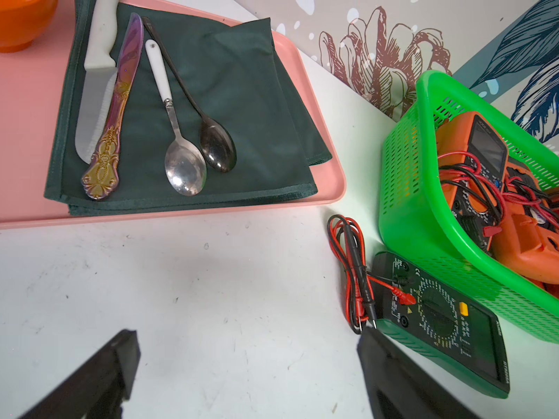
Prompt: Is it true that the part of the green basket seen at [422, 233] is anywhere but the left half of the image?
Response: Yes.

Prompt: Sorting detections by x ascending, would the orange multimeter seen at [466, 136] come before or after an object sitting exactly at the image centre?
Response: After.

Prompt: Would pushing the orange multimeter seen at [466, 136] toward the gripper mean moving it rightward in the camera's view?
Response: No.

